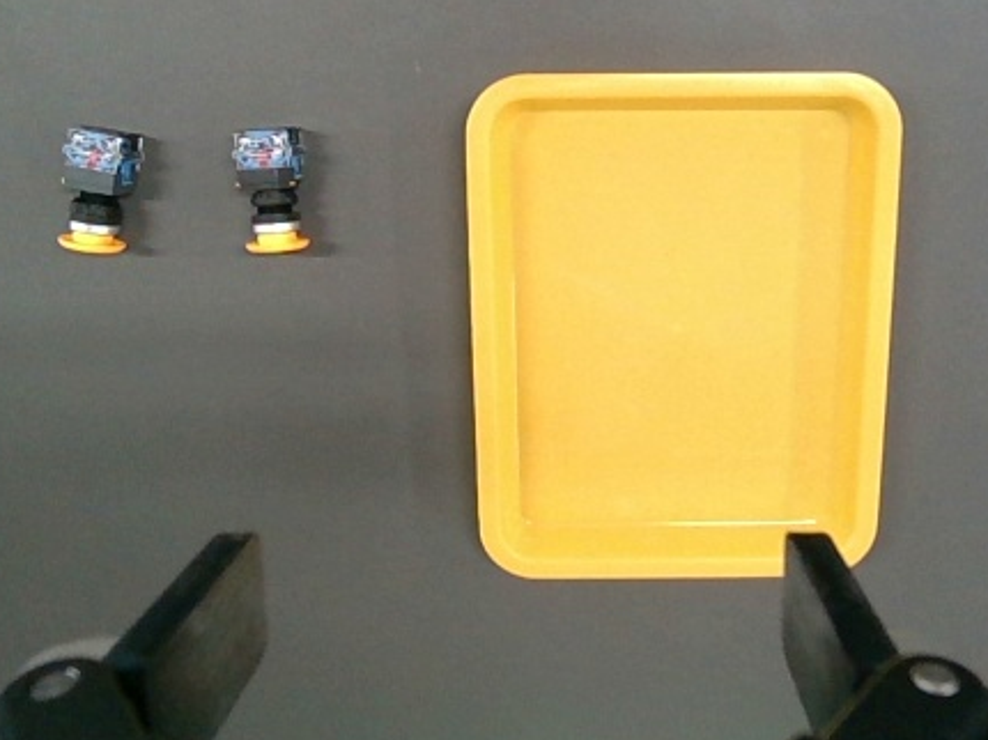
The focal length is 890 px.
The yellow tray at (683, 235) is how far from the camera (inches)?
22.8 inches

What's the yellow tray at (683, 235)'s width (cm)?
26.4 centimetres

